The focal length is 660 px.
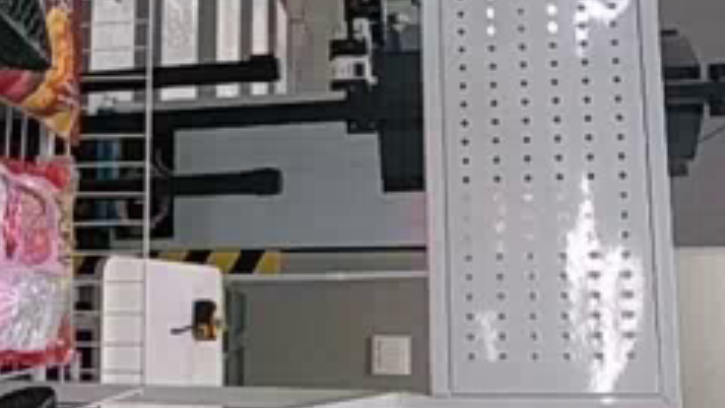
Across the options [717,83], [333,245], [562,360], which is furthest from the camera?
[333,245]

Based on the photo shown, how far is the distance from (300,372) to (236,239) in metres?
0.498

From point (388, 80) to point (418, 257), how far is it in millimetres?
833

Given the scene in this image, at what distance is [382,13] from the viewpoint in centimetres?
920.3

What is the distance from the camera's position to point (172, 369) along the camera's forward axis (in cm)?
120.0

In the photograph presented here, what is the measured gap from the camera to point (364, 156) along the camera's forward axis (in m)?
2.237

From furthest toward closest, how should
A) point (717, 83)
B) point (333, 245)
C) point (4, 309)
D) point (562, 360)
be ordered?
point (333, 245) → point (717, 83) → point (562, 360) → point (4, 309)

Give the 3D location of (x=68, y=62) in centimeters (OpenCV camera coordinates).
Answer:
(-24.0, -11.6, 52.5)

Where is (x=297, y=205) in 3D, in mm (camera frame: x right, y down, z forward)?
(-224, 6, 2225)

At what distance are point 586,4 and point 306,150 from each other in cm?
170.6

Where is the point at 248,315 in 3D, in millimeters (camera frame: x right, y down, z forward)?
(-388, 375, 2200)

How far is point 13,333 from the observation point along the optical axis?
45.2cm

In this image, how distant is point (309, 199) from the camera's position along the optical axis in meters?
2.225

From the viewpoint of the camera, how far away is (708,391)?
6.771ft

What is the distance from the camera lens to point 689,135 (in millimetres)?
1520

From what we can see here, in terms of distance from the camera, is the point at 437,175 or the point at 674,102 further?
the point at 674,102

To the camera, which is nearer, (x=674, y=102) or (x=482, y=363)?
(x=482, y=363)

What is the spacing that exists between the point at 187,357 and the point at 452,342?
0.853 metres

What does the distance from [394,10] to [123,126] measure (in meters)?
8.071

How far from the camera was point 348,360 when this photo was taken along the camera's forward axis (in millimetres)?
2147

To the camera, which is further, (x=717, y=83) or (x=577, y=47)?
(x=717, y=83)

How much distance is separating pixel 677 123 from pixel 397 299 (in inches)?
39.41

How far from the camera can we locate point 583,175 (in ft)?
1.837
